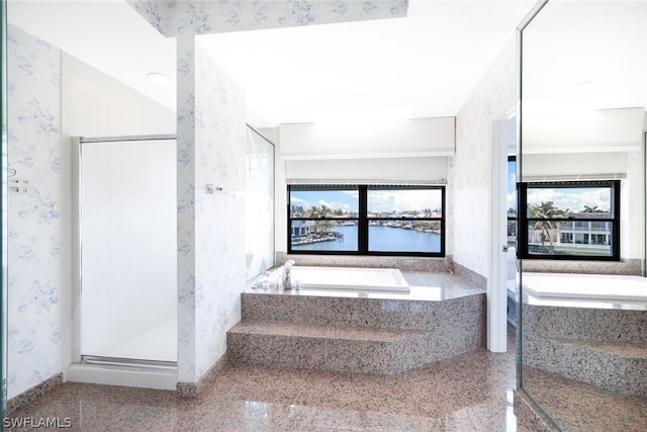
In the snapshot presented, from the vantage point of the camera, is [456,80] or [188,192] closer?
[188,192]

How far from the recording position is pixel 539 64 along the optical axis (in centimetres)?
168

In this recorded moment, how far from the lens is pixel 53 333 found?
2031 mm

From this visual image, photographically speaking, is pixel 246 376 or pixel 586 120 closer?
pixel 586 120

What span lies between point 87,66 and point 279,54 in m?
1.47

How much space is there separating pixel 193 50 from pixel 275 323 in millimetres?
2048

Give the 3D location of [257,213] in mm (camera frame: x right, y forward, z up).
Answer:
(-708, 3250, 22)

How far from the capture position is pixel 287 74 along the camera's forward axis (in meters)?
2.39

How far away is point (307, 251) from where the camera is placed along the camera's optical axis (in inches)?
155

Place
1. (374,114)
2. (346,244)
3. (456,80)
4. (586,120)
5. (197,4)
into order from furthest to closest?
(346,244) > (374,114) > (456,80) > (197,4) > (586,120)

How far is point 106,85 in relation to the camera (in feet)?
8.00

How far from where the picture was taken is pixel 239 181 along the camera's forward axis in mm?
2551

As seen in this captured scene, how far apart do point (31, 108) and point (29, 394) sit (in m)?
1.75

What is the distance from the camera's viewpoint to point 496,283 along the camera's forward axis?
246 cm

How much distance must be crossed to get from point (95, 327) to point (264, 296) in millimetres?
1281

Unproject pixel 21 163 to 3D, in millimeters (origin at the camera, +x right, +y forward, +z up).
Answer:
(-1815, 1828, 316)

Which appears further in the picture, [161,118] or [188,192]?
[161,118]

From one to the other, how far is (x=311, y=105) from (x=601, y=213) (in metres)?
2.44

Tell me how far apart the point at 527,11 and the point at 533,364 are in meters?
2.02

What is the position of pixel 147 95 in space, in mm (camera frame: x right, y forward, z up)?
(-1559, 2686, 1063)

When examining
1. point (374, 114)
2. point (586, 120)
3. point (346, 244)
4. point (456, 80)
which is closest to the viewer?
point (586, 120)

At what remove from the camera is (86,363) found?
214 cm

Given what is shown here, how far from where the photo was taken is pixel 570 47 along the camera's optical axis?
4.92 ft
